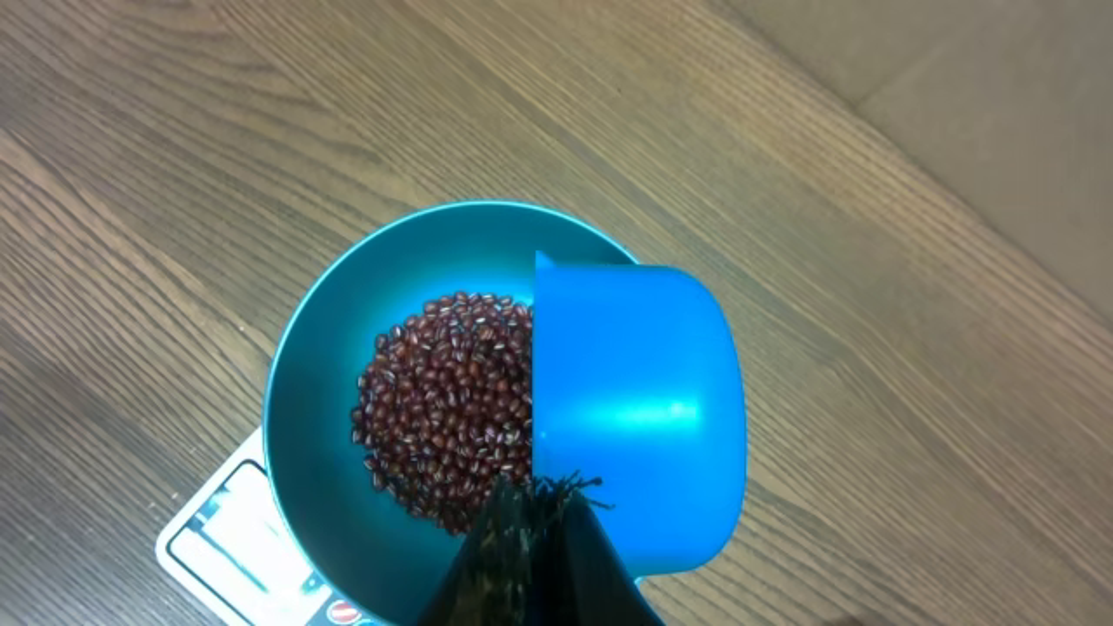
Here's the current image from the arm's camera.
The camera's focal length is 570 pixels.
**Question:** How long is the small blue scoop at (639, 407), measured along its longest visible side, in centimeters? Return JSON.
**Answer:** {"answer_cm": 7.2}

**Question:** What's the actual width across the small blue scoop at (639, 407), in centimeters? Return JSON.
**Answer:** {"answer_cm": 4.5}

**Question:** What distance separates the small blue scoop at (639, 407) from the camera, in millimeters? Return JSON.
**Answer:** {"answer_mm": 117}

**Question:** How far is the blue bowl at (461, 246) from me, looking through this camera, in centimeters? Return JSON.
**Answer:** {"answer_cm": 25.0}

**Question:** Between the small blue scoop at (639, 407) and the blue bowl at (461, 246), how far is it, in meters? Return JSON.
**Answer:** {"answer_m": 0.153}

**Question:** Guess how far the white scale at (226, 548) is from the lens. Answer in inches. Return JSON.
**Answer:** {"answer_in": 10.3}

